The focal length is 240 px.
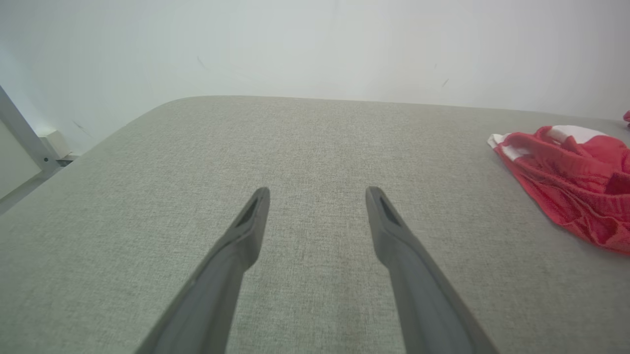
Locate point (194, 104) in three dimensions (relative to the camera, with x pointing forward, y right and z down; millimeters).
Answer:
(414, -215, -148)

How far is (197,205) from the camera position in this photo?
0.717 feet

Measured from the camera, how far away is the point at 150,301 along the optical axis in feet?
0.52

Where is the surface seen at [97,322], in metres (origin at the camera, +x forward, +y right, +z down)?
(0.148, -0.144, 0.089)

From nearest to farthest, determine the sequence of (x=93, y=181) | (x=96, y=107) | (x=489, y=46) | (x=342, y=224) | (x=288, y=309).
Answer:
(x=288, y=309)
(x=342, y=224)
(x=93, y=181)
(x=489, y=46)
(x=96, y=107)

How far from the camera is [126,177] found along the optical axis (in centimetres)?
25.2

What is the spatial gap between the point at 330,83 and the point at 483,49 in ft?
1.19

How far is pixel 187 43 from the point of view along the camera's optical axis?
56.0 cm

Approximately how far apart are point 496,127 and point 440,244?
0.857 feet

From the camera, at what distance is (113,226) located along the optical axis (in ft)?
0.67

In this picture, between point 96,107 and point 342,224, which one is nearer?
point 342,224

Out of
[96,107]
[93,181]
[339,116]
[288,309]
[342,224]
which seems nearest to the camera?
[288,309]

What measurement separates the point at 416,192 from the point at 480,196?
6.1cm

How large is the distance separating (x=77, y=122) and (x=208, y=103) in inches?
24.89

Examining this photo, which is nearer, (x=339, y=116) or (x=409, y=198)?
(x=409, y=198)

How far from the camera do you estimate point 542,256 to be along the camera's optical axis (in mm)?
180

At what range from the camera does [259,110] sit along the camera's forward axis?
374 mm

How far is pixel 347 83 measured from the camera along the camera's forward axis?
0.60m

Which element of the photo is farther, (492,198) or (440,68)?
(440,68)

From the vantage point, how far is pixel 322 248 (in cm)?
18.7

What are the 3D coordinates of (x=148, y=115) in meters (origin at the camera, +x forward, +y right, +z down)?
(0.395, -0.284, -0.124)

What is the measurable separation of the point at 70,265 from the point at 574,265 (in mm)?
394

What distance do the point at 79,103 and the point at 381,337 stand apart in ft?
3.15
